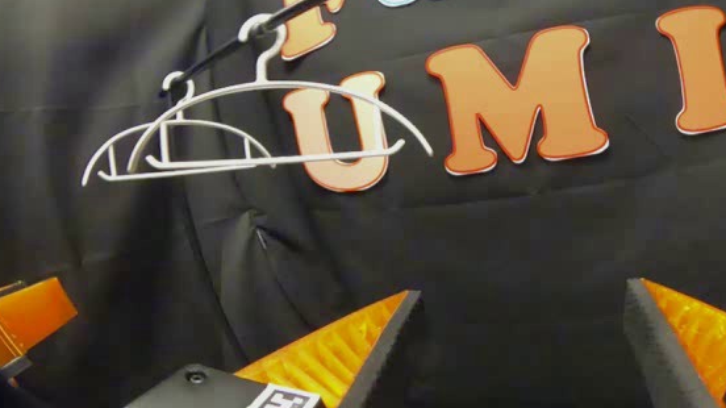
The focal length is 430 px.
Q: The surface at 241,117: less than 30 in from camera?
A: nope
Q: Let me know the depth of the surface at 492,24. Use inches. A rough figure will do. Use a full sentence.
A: In camera coordinates, the surface at 492,24 has a depth of 33 in.
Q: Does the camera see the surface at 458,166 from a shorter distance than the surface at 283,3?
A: yep
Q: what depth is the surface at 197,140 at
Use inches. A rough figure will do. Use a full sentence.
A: The estimated depth of the surface at 197,140 from the camera is 48 in.
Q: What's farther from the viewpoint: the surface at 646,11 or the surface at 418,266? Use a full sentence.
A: Of the surface at 646,11 and the surface at 418,266, the one with the larger depth is the surface at 418,266.
